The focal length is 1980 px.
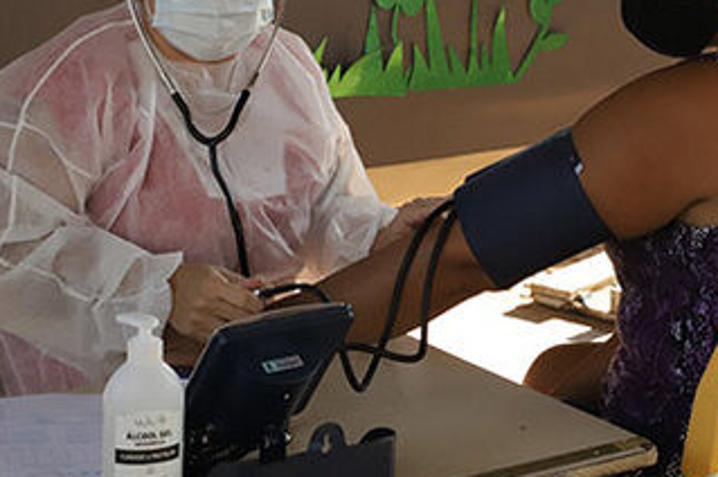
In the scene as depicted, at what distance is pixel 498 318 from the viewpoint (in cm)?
514

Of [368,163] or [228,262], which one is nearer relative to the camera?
[228,262]

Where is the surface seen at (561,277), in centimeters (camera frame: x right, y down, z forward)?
(56, 11, 546)

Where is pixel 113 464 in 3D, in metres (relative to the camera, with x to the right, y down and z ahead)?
(-0.24, 0.22, 1.95)

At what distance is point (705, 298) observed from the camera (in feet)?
7.81

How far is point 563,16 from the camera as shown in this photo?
5.66 metres

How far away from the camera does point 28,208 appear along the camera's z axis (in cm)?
260

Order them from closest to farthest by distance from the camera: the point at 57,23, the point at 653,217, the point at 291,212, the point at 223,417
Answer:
1. the point at 223,417
2. the point at 653,217
3. the point at 291,212
4. the point at 57,23

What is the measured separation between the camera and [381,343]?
2469 millimetres

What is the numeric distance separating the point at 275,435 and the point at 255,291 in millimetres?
598

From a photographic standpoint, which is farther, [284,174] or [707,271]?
[284,174]

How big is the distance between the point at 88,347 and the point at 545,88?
3.25 m

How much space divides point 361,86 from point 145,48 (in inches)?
99.7

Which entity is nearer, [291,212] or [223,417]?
[223,417]

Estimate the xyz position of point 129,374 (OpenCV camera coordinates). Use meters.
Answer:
(-0.22, 0.13, 1.92)

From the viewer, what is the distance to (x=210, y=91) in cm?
279

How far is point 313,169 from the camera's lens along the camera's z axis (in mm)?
2910

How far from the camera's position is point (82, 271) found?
2612 millimetres

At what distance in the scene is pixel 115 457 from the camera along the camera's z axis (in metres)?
1.95

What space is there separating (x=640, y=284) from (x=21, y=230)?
0.81 meters

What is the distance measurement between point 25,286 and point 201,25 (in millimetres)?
425

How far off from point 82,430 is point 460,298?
535 mm

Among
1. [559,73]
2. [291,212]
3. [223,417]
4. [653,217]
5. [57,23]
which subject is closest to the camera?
[223,417]
